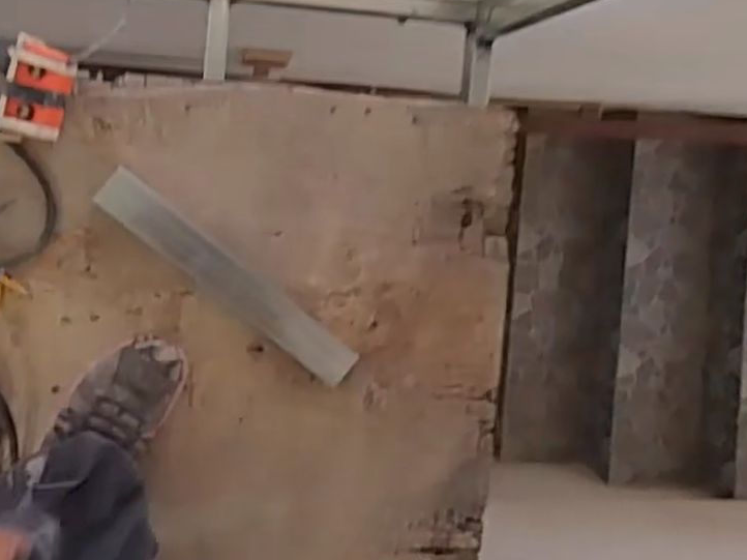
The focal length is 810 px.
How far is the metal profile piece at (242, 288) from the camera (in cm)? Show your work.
Edge pixels: (105, 183), (348, 374)
Physical size ≈ 36.7 cm
Size in pixels = √((348 − 105)² + (374 − 183)²) = 309 px
Distance from the camera = focal length × physical size / size in pixels = 810 × 36.7 / 309 = 96.2 cm
